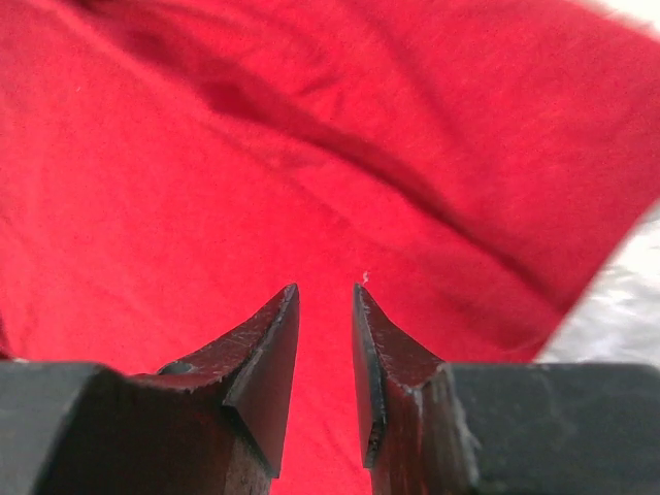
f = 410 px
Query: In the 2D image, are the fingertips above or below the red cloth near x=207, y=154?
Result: below
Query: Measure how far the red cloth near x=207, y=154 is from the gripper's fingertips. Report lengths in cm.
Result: ~11.1cm
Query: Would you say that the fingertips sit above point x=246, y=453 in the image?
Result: yes
